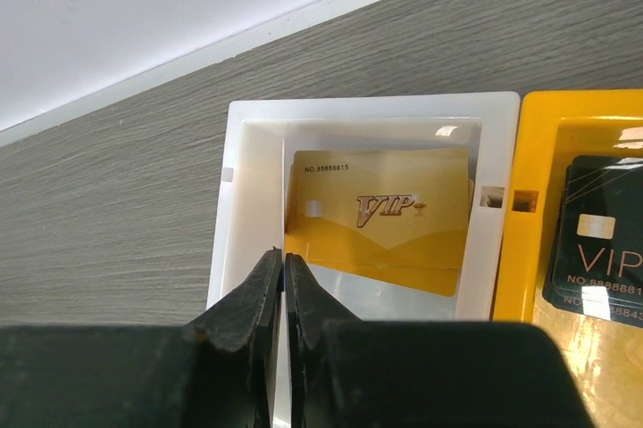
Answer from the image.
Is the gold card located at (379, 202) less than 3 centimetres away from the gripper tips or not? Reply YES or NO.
NO.
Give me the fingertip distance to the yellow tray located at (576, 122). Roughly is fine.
0.11 metres.
